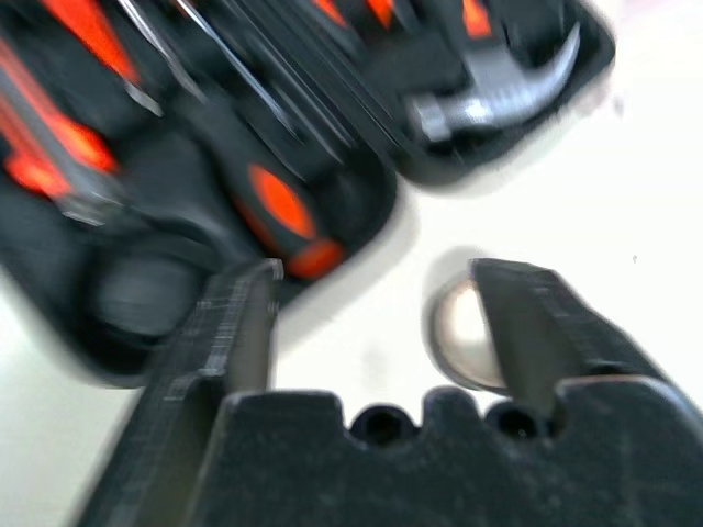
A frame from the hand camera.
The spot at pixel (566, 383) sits 0.065 metres from the camera.
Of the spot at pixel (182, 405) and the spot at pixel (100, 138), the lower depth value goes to the spot at pixel (182, 405).
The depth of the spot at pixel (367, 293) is 0.187 metres.
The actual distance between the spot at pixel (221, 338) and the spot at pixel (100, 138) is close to 0.151 metres.
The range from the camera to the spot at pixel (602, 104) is 0.242 metres.
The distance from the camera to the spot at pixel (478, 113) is 0.198 metres.
